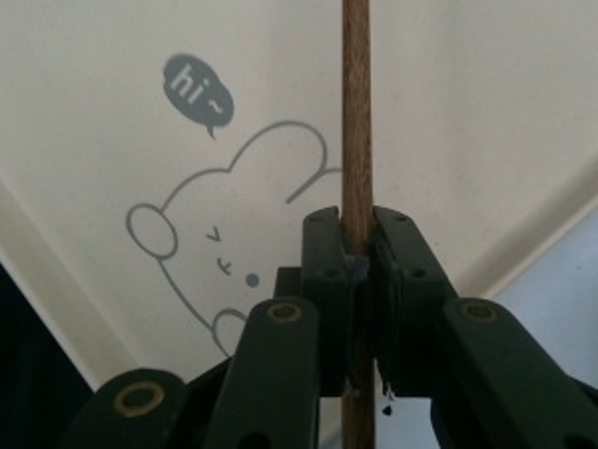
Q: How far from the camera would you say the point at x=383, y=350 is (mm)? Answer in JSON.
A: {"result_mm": 83}
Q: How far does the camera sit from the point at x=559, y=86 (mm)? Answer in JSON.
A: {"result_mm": 137}
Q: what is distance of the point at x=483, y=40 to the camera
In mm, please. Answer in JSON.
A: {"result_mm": 142}
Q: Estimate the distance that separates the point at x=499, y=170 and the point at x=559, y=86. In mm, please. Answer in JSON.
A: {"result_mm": 34}
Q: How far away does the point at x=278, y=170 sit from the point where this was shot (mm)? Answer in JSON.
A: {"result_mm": 150}
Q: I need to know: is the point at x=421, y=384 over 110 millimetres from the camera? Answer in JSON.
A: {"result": false}
